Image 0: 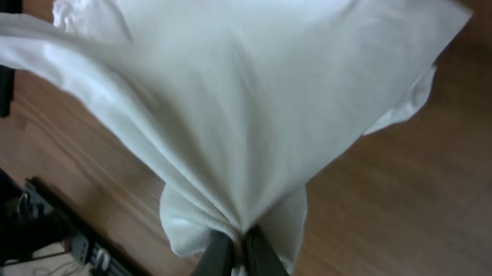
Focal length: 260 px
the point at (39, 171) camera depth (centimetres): 57.9
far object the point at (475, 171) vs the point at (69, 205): point at (69, 205)
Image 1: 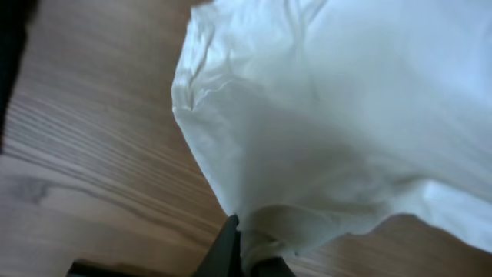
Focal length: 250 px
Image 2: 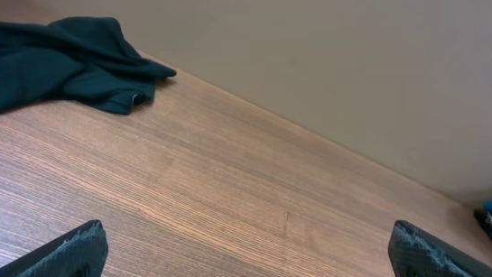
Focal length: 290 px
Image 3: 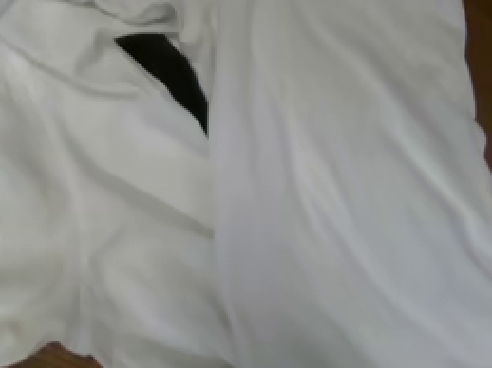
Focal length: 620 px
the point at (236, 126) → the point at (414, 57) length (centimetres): 11.2
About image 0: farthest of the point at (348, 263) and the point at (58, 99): point at (58, 99)
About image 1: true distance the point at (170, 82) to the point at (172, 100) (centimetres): 2.3
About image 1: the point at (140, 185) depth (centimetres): 34.9
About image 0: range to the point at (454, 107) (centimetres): 25.8
